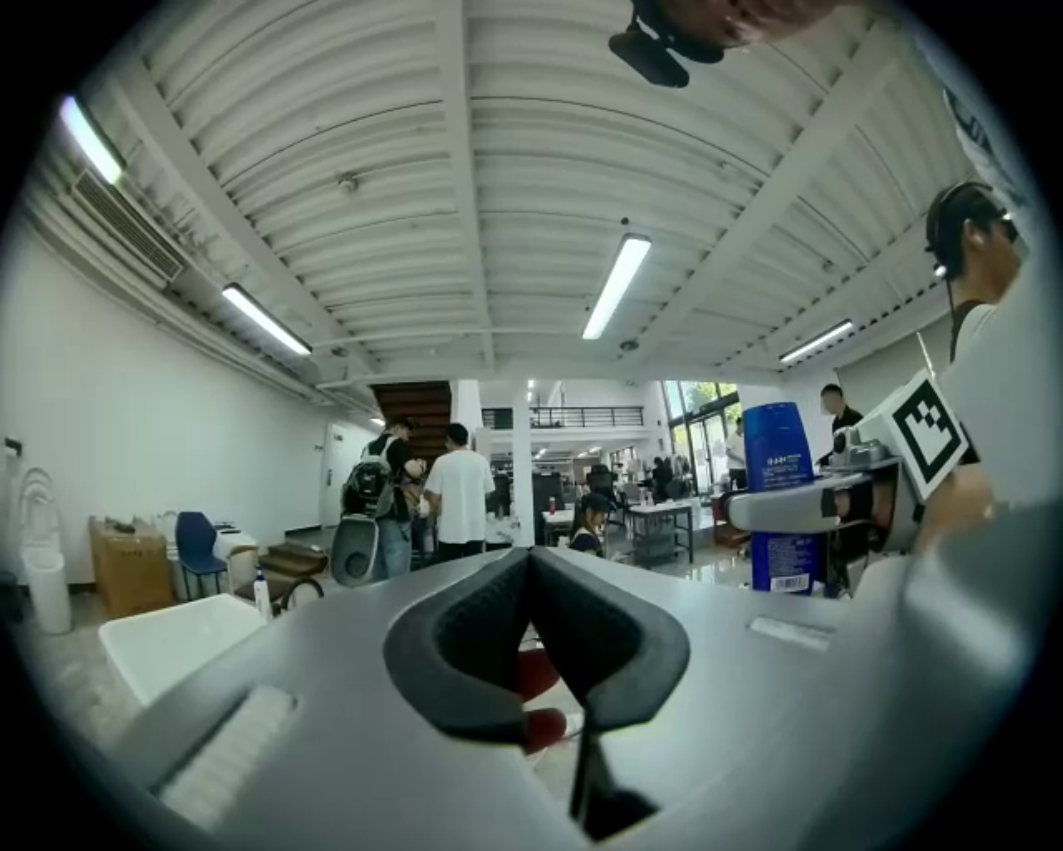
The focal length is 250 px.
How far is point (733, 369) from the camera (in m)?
3.510
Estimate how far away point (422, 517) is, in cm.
245.9
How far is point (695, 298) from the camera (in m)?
1.974
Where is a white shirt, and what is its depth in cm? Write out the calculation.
Pixel: (455, 496)
Opposite edges: (451, 452), (473, 539)
Apparent size = sqrt((473 - 451)^2 + (539 - 452)^2) = 90 px
Real size ≈ 67.9 cm
Distance from the camera = focal length * real size / apparent size = 250 * 67.9 / 90 = 188.6 cm
